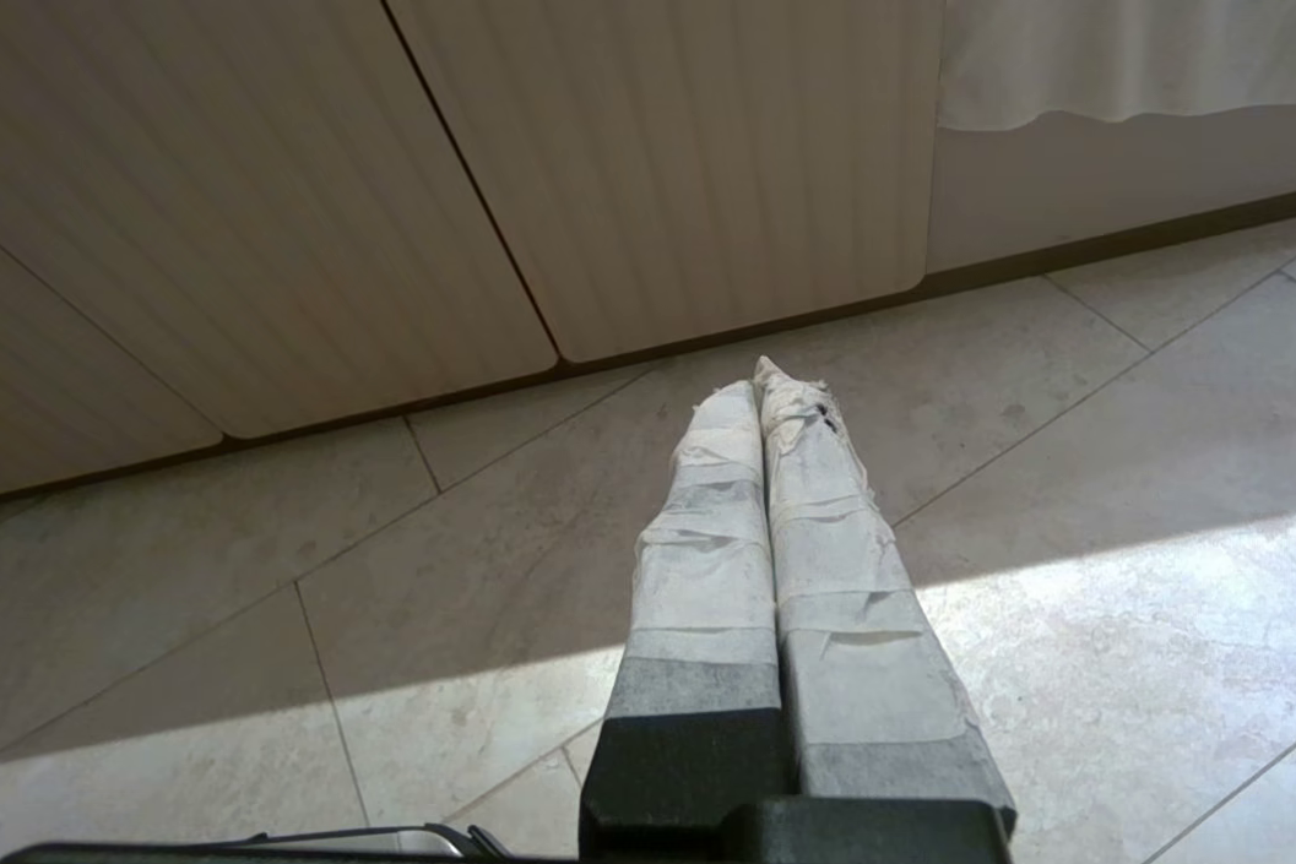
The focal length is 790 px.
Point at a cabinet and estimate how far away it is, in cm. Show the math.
Position in the image: (703, 147)
Opposite edges: (477, 181), (931, 181)
Apparent span = 931 - 477 = 454 px
Real span ≈ 42.7 cm
Depth = focal length · real span / apparent span = 790 · 42.7 / 454 = 74.3 cm
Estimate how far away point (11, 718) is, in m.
0.847
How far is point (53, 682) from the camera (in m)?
0.863
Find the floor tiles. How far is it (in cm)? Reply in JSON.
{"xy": [1133, 637], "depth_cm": 68.1}
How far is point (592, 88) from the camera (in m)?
0.643
